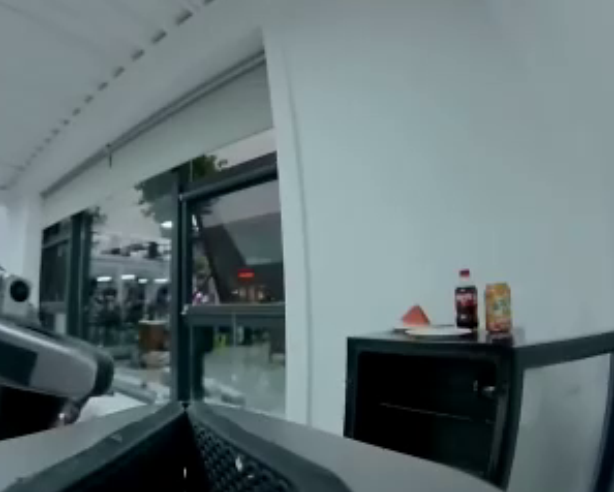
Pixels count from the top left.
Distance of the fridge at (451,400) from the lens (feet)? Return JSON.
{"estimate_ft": 2.3}
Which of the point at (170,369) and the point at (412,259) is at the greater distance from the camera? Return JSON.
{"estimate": "point at (170,369)"}
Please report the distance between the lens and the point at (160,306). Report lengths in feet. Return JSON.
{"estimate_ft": 6.3}
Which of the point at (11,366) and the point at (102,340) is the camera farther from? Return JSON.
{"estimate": "point at (102,340)"}
